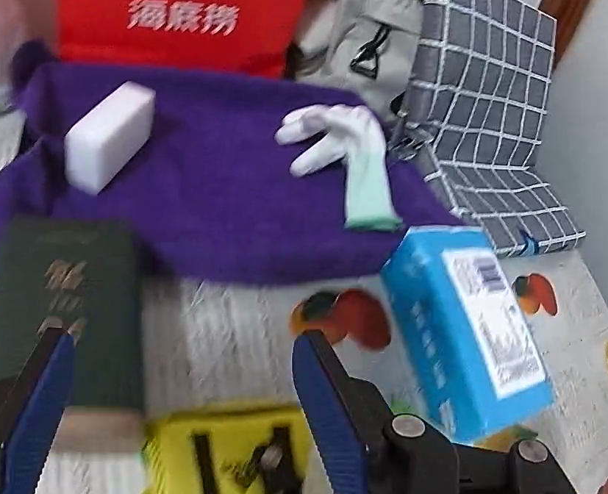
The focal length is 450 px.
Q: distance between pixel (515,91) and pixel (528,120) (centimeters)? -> Best guess: 5.5 centimeters.
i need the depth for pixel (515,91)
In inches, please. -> It's about 19.7 inches away.
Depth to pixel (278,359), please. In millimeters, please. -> Roughly 293 millimeters.
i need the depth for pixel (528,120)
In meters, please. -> Its depth is about 0.537 meters.
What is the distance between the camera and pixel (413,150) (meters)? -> I'd estimate 0.461 meters.
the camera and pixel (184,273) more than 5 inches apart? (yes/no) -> yes
